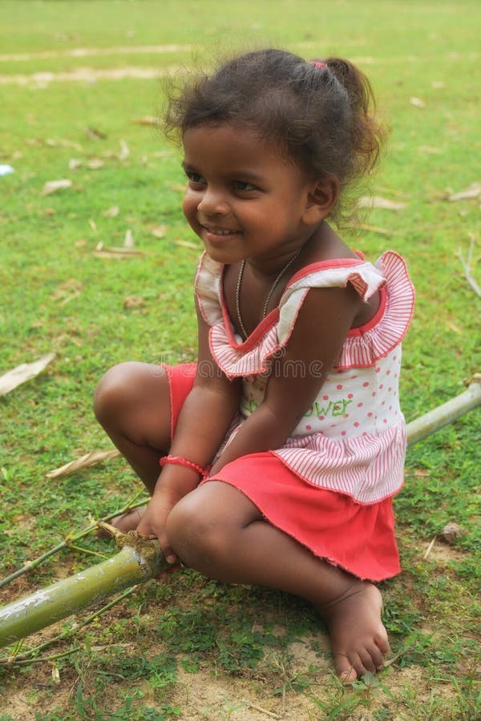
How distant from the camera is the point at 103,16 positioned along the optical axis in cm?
1393

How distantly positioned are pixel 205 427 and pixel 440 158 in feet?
14.1

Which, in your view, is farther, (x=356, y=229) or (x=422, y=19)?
(x=422, y=19)

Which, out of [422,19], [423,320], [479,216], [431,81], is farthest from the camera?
[422,19]

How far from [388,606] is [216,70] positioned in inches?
54.6

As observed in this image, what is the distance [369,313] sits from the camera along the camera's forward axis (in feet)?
6.91

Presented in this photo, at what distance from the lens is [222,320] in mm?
2328

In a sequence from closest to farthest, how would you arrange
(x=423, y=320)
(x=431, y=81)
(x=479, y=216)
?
(x=423, y=320) → (x=479, y=216) → (x=431, y=81)

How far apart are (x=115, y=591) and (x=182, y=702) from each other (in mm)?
281

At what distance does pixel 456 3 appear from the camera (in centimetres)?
1631

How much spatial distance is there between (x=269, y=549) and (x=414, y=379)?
1.43 meters

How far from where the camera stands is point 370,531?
2143 millimetres

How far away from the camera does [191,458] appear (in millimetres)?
2227

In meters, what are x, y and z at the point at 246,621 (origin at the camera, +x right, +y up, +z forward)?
(0.01, -0.64, 2.05)

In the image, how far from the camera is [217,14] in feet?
45.4

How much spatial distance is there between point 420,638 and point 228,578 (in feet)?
1.59

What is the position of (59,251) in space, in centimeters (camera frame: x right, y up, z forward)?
(-96, 58, 440)

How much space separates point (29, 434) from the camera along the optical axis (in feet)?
9.45

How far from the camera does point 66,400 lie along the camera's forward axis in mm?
3088

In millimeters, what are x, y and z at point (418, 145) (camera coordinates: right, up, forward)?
(1350, 1629, 6285)

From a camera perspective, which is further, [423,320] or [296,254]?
[423,320]

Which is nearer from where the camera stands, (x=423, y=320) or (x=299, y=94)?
(x=299, y=94)

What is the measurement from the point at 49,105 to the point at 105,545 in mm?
6115
